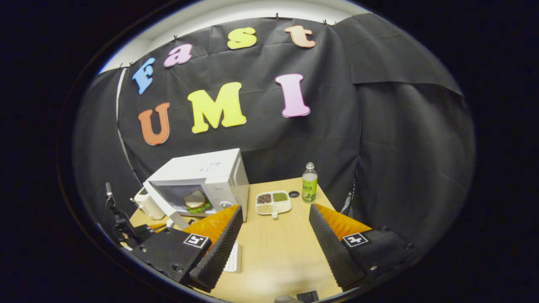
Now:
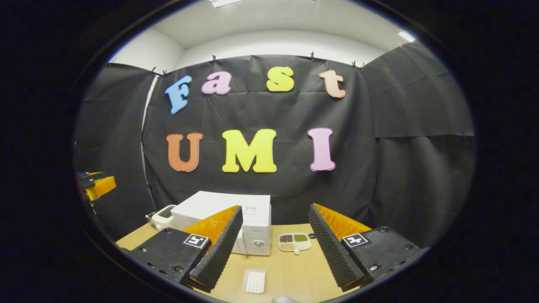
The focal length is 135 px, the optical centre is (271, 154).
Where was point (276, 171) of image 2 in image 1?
[246, 122]
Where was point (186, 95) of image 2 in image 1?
[151, 74]
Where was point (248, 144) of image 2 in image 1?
[214, 100]
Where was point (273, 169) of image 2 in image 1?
[243, 121]
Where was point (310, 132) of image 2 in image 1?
[277, 79]
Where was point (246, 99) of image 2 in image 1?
[208, 61]
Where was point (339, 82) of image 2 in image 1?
[308, 35]
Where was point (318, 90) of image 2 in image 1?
[284, 42]
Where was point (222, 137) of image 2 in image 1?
[187, 100]
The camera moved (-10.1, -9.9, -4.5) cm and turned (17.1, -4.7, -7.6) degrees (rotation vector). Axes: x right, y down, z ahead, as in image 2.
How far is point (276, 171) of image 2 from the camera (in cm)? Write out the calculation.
In image 1: (246, 122)
Lens distortion: too large to triangulate
Estimated depth ≈ 83.4 cm
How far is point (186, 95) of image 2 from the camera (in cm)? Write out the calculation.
In image 1: (151, 74)
Lens distortion: too large to triangulate
Estimated depth ≈ 77.8 cm
